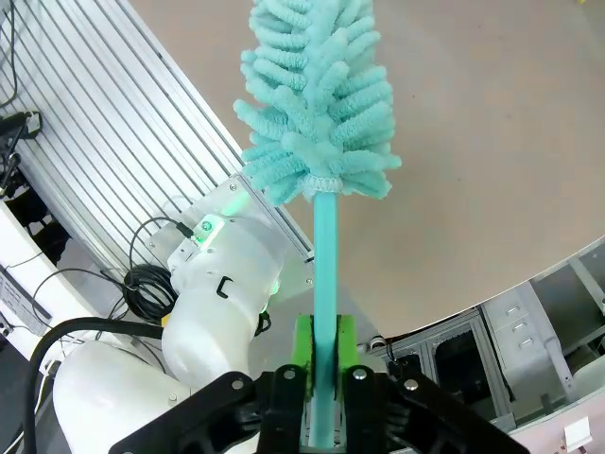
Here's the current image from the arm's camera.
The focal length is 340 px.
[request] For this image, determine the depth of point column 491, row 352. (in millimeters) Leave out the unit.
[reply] 1211
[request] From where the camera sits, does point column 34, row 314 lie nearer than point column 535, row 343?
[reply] Yes.
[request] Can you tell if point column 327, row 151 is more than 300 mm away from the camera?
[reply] No.
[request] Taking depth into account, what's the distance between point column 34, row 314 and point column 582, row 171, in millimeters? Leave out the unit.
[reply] 1076
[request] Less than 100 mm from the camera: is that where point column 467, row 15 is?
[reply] No.
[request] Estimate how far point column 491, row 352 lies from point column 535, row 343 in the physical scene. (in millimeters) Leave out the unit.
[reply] 197
